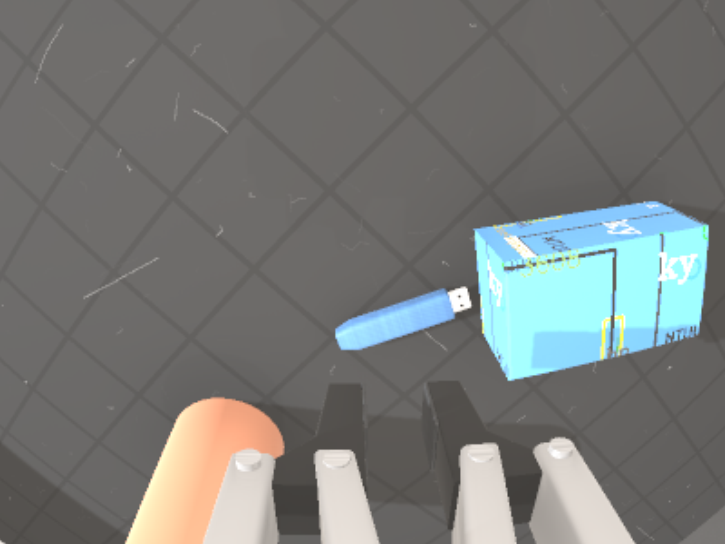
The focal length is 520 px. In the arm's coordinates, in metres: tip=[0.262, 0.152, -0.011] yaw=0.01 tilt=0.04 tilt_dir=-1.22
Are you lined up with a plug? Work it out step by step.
Plug: at (401, 318)
Spot straight below the gripper: (374, 289)
Offset right in the image ≈ 0.008 m
Offset up in the image ≈ -0.008 m
Image right, in the arm's axes = (cos(yaw), sin(yaw)) = (cos(0.01), sin(0.01)) = (1.000, 0.010)
Image up, in the arm's axes = (-sin(yaw), cos(yaw)) = (-0.010, 1.000)
Move = offset right * image right + offset up * image up = 0.008 * (1.000, 0.010) + (-0.008) * (-0.010, 1.000) = (0.008, -0.008) m
New position = tip + move = (0.262, 0.152) + (0.008, -0.008) = (0.270, 0.144) m
Length of the move = sqrt(0.008^2 + (-0.008)^2) = 0.011 m
Lined up (within 0.02 m)? 0.011 < 0.02, so yes
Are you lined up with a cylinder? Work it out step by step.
Cylinder: at (189, 494)
Spot straight below the gripper: (374, 289)
Offset right in the image ≈ -0.060 m
Offset up in the image ≈ -0.046 m
Image right, in the arm's axes = (cos(yaw), sin(yaw)) = (cos(0.01), sin(0.01)) = (1.000, 0.010)
Image up, in the arm's axes = (-sin(yaw), cos(yaw)) = (-0.010, 1.000)
Move = offset right * image right + offset up * image up = -0.060 * (1.000, 0.010) + (-0.046) * (-0.010, 1.000) = (-0.060, -0.047) m
New position = tip + move = (0.262, 0.152) + (-0.060, -0.047) = (0.202, 0.105) m
Length of the move = sqrt((-0.060)^2 + (-0.047)^2) = 0.076 m
Lined up (within 0.02 m)? 0.076 >= 0.02, so no
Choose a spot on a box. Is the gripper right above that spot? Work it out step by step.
Box: at (589, 285)
Spot straight below the gripper: (374, 289)
Offset right in the image ≈ 0.062 m
Offset up in the image ≈ 0.013 m
Image right, in the arm's axes = (cos(yaw), sin(yaw)) = (cos(0.01), sin(0.01)) = (1.000, 0.010)
Image up, in the arm's axes = (-sin(yaw), cos(yaw)) = (-0.010, 1.000)
Move = offset right * image right + offset up * image up = 0.062 * (1.000, 0.010) + 0.013 * (-0.010, 1.000) = (0.062, 0.014) m
New position = tip + move = (0.262, 0.152) + (0.062, 0.014) = (0.324, 0.166) m
Length of the move = sqrt(0.062^2 + 0.014^2) = 0.064 m
Lined up (within 0.02 m)? 0.064 >= 0.02, so no
